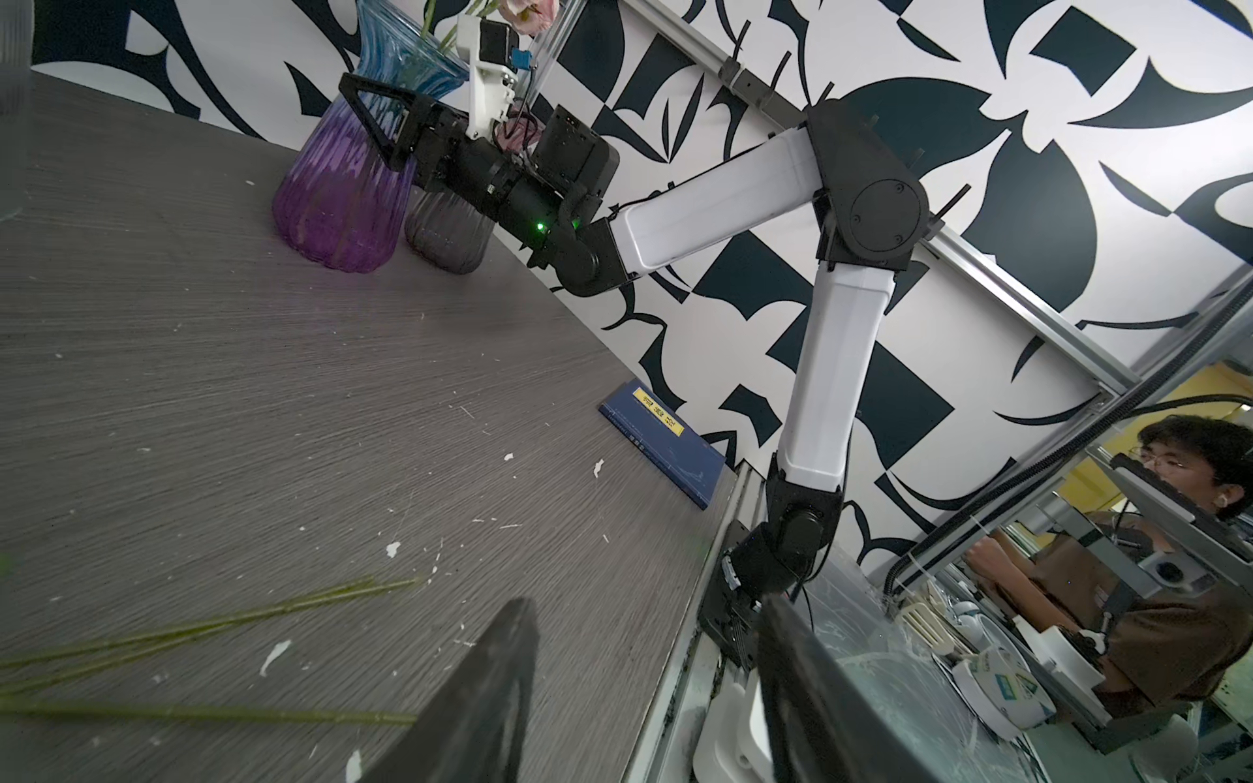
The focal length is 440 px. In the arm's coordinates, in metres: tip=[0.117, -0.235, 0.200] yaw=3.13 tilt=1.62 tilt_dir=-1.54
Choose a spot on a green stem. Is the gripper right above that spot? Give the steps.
Green stem: pixel (141, 713)
Spot straight below the gripper: below the image
Error right in the image ≈ -0.098 m
Error up in the image ≈ 0.042 m
Image right, in the arm's axes = (cos(yaw), sin(yaw)) = (cos(3.13), sin(3.13)) = (-1.000, 0.012)
Image up, in the arm's axes = (-sin(yaw), cos(yaw)) = (-0.012, -1.000)
Move = error right × image right + error up × image up = -0.098 × (-1.000, 0.012) + 0.042 × (-0.012, -1.000) = (0.097, -0.043) m
New position = tip + move = (0.117, -0.235) + (0.097, -0.043) = (0.214, -0.278) m
Distance to move = √(0.097² + (-0.043)²) = 0.106 m
Lined up (within 0.02 m)? 0.106 ≥ 0.02, so no
